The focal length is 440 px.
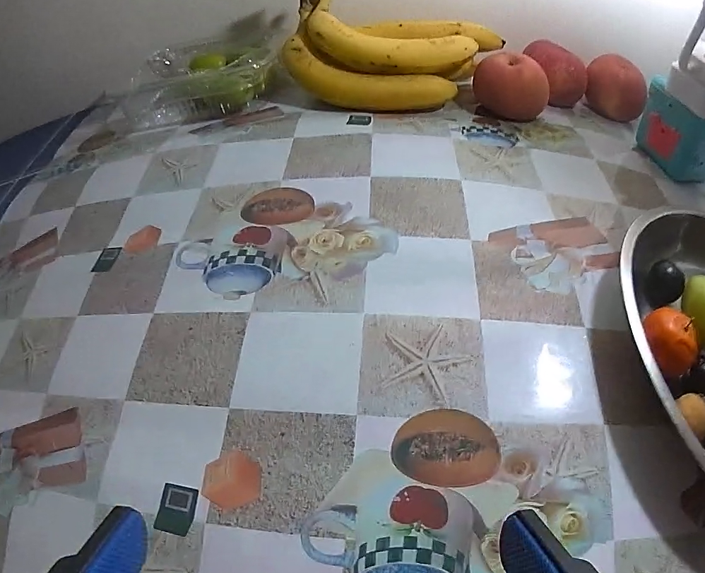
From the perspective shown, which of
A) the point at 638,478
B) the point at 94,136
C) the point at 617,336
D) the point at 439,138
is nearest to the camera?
the point at 638,478

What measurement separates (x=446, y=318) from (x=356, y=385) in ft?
0.213

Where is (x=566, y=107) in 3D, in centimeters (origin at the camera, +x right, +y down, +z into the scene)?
(23.3, -20.8, 40.9)

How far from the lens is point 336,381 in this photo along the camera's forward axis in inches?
8.56

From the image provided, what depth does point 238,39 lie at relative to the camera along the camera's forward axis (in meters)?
0.456

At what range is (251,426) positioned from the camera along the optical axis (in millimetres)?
203

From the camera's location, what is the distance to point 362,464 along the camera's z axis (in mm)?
188

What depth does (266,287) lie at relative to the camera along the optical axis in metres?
0.261

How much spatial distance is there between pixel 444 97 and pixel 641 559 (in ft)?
1.253

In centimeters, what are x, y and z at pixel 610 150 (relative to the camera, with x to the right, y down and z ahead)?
(24.7, -14.5, 35.4)

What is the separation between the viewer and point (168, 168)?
0.353 m

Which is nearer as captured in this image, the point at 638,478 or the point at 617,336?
the point at 638,478

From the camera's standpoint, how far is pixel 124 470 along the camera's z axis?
18.8cm

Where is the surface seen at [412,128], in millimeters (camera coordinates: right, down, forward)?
(53, -140, 361)

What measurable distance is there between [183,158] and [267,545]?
0.325m

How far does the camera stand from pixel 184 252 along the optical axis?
285 millimetres

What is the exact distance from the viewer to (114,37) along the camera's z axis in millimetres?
449

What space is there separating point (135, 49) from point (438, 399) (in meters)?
0.564

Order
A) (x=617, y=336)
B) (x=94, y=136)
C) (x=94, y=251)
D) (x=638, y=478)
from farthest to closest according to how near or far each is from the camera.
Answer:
(x=94, y=136), (x=94, y=251), (x=617, y=336), (x=638, y=478)

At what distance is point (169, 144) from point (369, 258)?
24.9 cm

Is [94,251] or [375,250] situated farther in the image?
[94,251]

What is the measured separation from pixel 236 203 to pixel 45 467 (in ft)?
0.734
